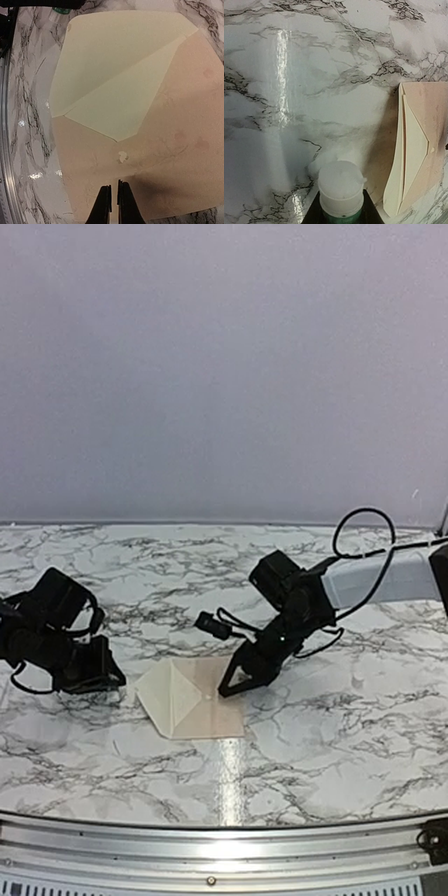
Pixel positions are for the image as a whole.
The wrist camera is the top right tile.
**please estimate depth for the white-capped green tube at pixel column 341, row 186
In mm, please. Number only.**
51

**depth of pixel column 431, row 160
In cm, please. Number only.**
18.2

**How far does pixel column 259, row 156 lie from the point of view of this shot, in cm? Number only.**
8.8

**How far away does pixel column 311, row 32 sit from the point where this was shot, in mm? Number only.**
96

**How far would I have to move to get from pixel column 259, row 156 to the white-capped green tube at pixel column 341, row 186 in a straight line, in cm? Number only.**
6.3

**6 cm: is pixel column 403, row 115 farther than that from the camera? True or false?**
true

